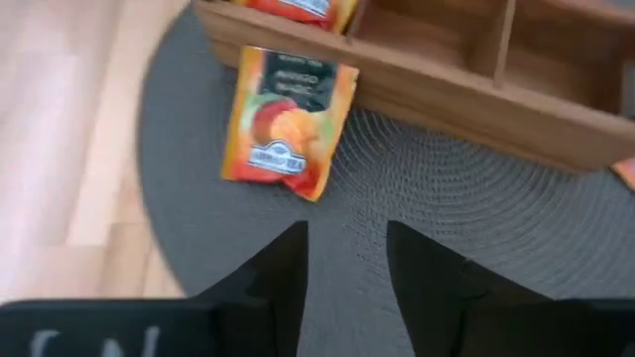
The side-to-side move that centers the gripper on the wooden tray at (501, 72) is 0.08m to the right.
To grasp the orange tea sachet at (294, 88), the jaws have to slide left.
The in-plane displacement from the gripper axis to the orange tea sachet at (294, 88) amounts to 0.02m to the left and 0.04m up.
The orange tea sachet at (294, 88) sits 0.18m from the camera.
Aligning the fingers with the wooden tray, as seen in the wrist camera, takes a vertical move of 0.05m up.
